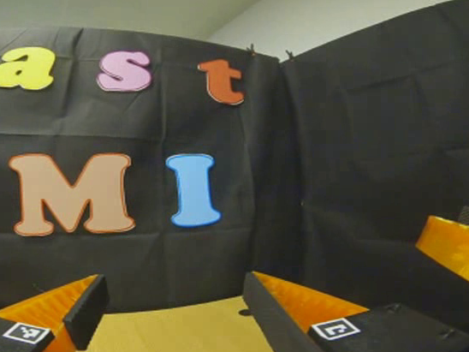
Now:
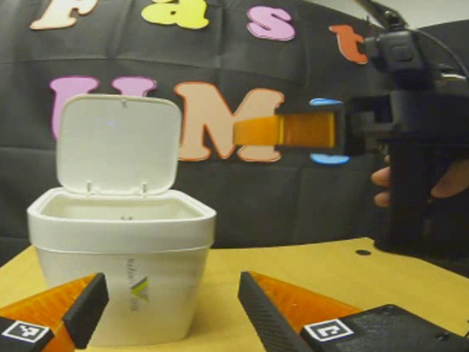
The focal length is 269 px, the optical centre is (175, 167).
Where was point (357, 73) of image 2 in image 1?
[229, 116]
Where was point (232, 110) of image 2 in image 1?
[70, 180]
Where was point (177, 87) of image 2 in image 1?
[11, 162]
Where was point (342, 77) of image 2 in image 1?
[207, 125]
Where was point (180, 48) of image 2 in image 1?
[19, 114]
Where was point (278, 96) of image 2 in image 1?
[124, 159]
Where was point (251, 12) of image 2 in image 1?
[104, 61]
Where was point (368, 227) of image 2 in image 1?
hidden
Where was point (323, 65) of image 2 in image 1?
[183, 114]
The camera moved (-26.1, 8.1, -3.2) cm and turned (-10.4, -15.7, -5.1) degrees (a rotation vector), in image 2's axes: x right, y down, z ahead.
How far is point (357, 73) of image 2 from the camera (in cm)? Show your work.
Match in image 1: (229, 116)
Lens distortion: too large to triangulate
Depth by eye ≈ 82.9 cm
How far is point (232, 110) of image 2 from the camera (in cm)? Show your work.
Match in image 1: (70, 180)
Lens distortion: too large to triangulate
Depth by eye ≈ 79.5 cm
